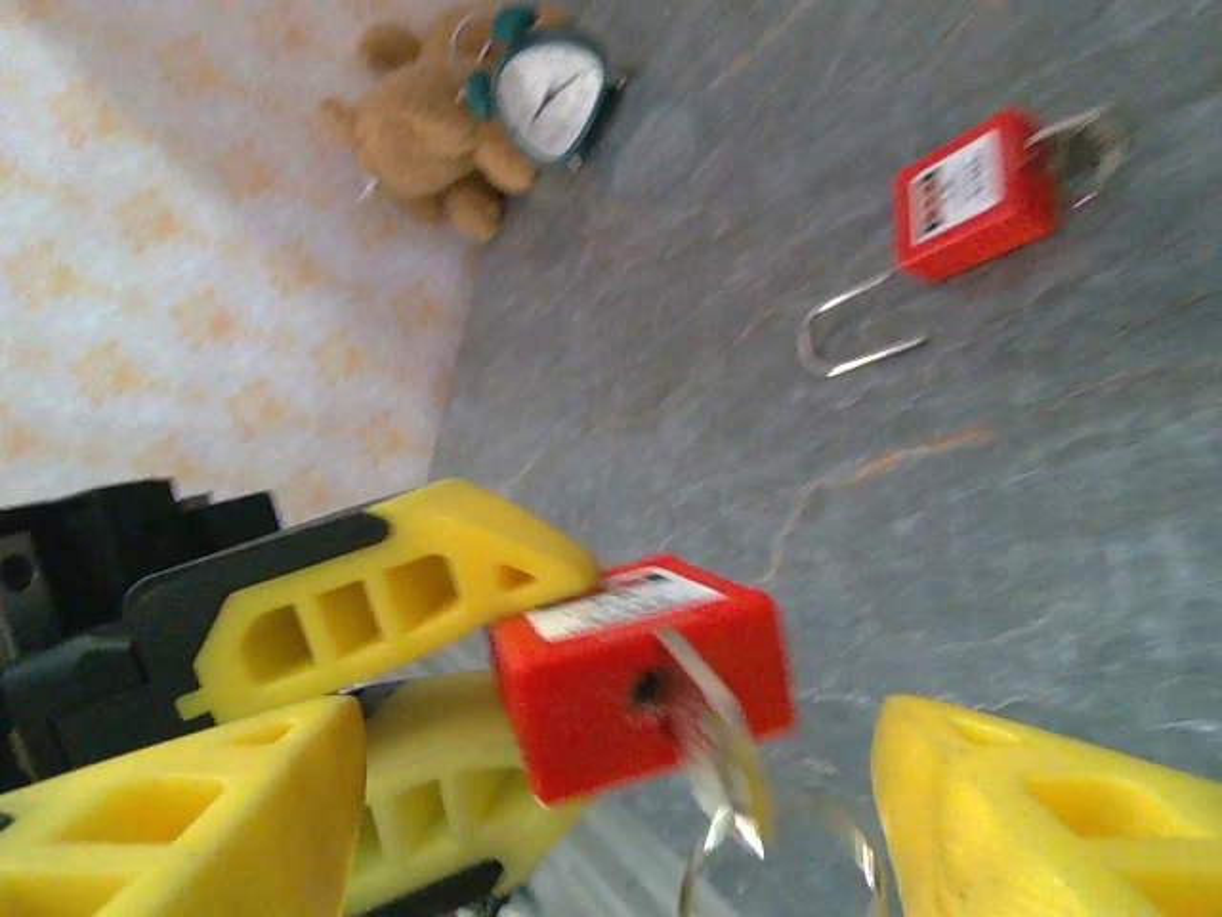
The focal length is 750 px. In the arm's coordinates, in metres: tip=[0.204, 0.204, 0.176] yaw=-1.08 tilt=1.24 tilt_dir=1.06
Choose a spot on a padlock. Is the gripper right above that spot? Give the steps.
Padlock: at (587, 677)
Spot straight below the gripper: (653, 735)
Error right in the picture ≈ -0.002 m
Error up in the picture ≈ 0.007 m
Picture right, in the arm's axes = (cos(yaw), sin(yaw)) = (cos(-1.08), sin(-1.08)) = (0.471, -0.882)
Picture up, in the arm's axes = (-sin(yaw), cos(yaw)) = (0.882, 0.471)
Move = error right · picture right + error up · picture up = -0.002 · (0.471, -0.882) + 0.007 · (0.882, 0.471) = (0.005, 0.005) m
Target = tip + move = (0.204, 0.204) + (0.005, 0.005) = (0.209, 0.209) m
Distance to move = √(0.005² + 0.005²) = 0.007 m
Lined up (within 0.02 m)? 0.007 < 0.02, so yes
